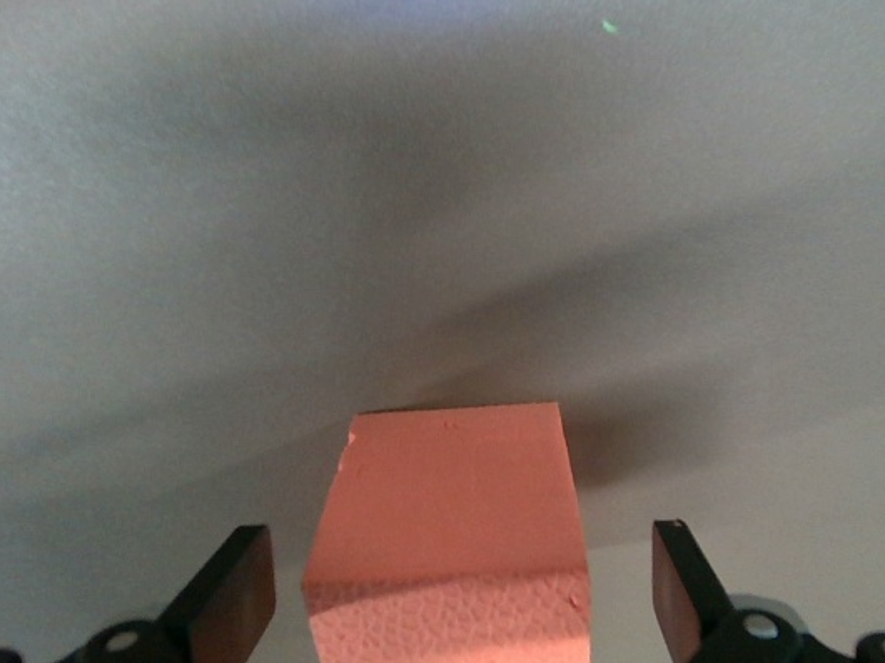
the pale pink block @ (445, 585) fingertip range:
3.7 cm
